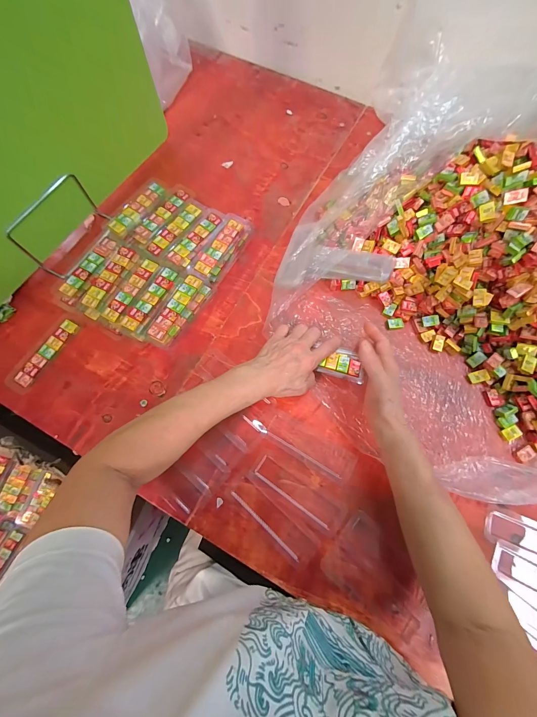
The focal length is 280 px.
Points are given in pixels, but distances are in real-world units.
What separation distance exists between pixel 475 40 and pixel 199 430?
0.807 m

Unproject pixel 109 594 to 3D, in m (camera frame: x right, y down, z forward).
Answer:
(-0.118, 0.174, 0.210)

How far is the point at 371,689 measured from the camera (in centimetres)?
22.7

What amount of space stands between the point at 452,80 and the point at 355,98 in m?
0.329

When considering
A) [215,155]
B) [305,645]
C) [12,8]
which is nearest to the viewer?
[305,645]

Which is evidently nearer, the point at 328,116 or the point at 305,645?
the point at 305,645

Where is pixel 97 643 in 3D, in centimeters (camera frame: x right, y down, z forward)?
(-11.1, 18.6, 18.5)

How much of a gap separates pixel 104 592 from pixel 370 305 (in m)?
0.493

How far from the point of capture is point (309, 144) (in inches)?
24.26

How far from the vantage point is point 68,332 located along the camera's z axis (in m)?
0.469

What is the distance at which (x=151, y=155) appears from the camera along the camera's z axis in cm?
59.8

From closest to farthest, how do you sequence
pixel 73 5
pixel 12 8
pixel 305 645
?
pixel 305 645 → pixel 12 8 → pixel 73 5

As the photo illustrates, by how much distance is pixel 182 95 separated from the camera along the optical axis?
0.657 meters

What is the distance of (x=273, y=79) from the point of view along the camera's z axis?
0.689 metres

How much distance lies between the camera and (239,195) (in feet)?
1.869

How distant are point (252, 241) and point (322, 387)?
304mm

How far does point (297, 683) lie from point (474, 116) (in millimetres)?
670

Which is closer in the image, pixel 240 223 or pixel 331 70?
pixel 240 223

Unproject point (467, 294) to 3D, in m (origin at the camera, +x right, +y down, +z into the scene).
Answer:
(0.297, -0.095, 0.423)

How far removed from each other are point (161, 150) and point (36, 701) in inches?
30.56

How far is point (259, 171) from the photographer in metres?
0.597

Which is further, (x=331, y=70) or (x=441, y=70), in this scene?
(x=331, y=70)

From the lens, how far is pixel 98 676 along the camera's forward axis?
16.8 centimetres
